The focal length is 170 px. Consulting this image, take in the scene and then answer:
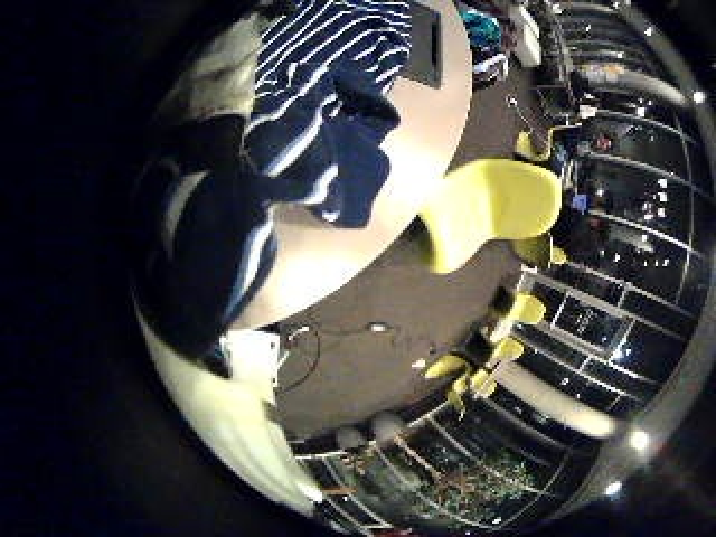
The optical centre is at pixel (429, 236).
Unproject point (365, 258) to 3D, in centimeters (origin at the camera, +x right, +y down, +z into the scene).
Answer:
(-9.9, 3.4, 24.9)

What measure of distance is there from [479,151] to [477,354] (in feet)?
10.26

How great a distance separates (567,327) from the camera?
11.315 ft

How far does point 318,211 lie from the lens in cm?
14.6

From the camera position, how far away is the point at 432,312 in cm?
163.7

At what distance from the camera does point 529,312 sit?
2.33 meters

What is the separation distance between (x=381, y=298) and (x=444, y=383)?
2756 millimetres

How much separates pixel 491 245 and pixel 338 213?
2033 millimetres

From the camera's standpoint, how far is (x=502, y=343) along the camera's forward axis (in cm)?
241.9

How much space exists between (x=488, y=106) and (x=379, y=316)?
7.174 ft

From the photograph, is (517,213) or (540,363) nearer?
(517,213)

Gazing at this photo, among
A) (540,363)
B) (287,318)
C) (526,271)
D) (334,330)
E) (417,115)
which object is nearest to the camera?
(417,115)

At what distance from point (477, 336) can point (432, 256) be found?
2.62 meters

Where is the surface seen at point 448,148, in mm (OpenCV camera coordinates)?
(36, -165, 294)

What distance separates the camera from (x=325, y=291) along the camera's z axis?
219 millimetres

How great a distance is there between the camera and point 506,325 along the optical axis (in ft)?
10.07

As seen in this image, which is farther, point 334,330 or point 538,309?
point 538,309

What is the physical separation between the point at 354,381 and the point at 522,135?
3412 mm

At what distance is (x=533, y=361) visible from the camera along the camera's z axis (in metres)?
3.66

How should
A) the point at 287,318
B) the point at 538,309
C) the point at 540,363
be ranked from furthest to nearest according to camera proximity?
the point at 540,363 > the point at 538,309 > the point at 287,318

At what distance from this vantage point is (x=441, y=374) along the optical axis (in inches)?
81.05

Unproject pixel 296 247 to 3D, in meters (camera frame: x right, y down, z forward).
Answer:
(-0.171, 0.014, 0.180)

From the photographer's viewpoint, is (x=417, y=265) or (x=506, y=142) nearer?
(x=417, y=265)
